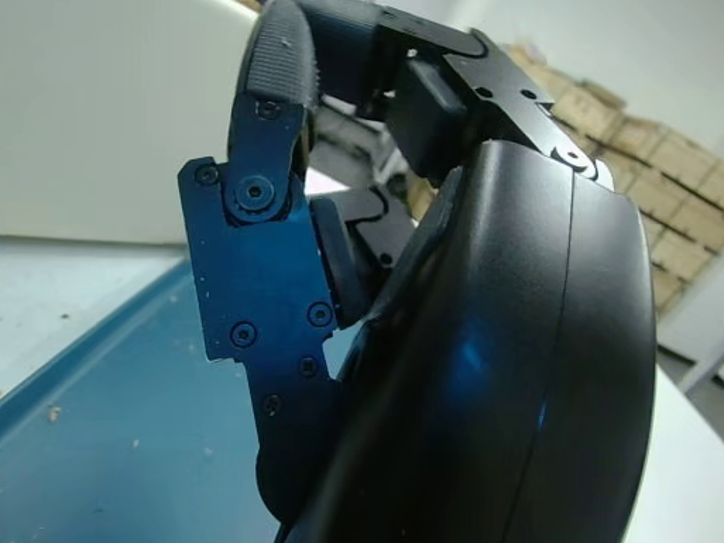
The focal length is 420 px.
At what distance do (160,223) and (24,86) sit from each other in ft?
0.362

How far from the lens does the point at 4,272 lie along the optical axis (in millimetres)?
222

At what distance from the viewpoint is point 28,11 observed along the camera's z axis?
0.570 feet

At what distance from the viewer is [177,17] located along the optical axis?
20.9 centimetres

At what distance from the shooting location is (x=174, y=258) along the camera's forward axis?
11.72 inches

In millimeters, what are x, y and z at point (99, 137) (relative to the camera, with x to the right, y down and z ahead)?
(-145, -74, 226)

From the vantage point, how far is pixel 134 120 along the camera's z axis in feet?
0.757

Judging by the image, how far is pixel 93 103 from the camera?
0.213m

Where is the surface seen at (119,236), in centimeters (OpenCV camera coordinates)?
(-15.8, -2.3, 27.1)

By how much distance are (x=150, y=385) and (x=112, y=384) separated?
0.017 metres

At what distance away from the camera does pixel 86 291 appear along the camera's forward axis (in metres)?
0.239

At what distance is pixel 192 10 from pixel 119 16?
0.118 feet

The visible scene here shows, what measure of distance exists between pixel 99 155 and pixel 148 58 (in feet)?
0.203

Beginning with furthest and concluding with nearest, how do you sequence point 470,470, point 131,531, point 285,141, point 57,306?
point 57,306 > point 131,531 > point 285,141 > point 470,470

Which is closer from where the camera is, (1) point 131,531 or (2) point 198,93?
(1) point 131,531

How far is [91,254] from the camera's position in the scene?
0.263 meters

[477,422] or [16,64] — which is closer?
[477,422]
